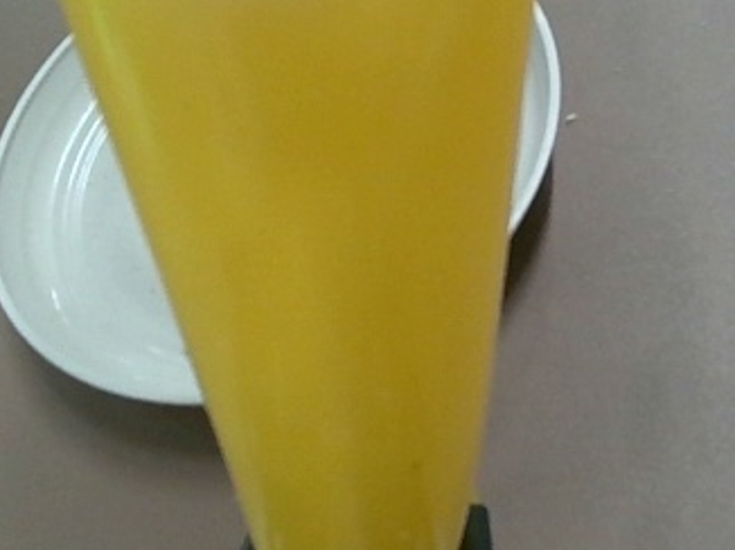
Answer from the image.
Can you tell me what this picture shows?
A large, smooth yellow object that narrows toward the bottom is close to the camera, blocking part of a round white plate on a plain brownish-grey surface.

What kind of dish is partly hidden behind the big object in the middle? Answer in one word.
Plate

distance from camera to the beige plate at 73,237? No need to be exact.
31 cm

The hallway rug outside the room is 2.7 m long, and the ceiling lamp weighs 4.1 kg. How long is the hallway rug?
2.7 m

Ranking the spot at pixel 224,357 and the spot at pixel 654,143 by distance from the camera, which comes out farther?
The spot at pixel 654,143

